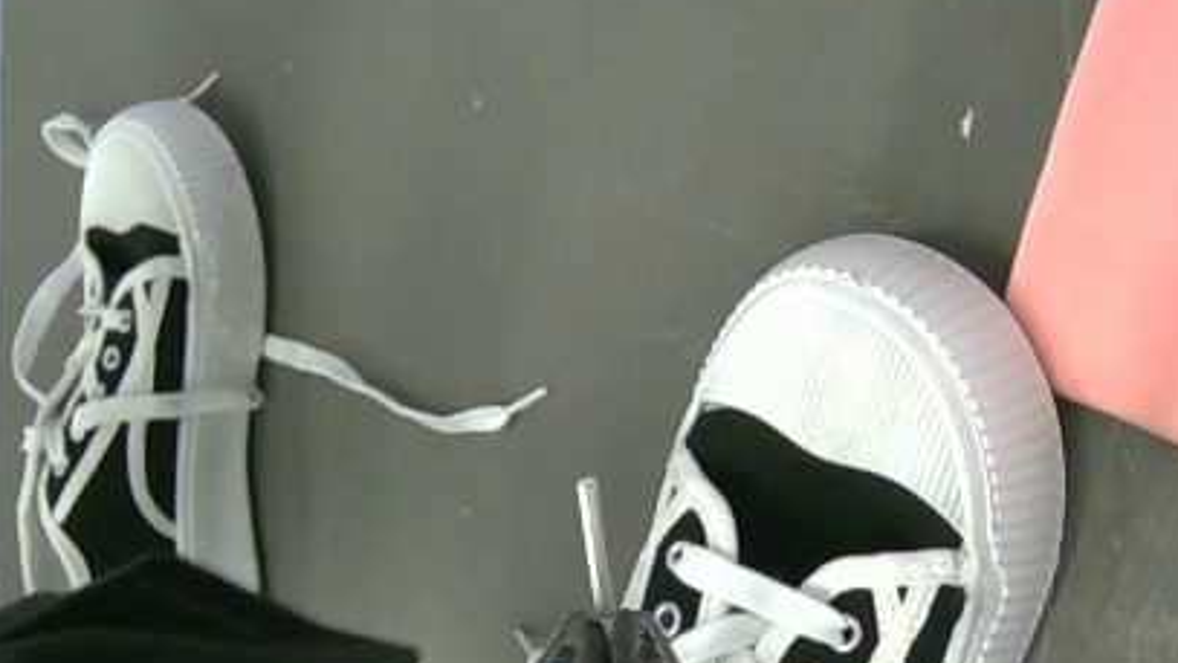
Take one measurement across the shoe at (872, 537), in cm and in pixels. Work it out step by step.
Actual size ~ 9.7 cm
Edges: (671, 448), (1041, 612)
Size in the image = sqrt((1041 - 671)**2 + (612 - 448)**2) = 405 px
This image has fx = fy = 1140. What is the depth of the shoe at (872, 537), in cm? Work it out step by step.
Depth = focal length * actual size / size in the image = 1140 * 9.7 / 405 = 27.3 cm
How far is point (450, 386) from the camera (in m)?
0.397
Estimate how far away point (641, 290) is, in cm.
34.0
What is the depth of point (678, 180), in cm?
32.6
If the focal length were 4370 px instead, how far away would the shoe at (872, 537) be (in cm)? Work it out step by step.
Depth = focal length * actual size / size in the image = 4370 * 9.7 / 405 = 104.7 cm
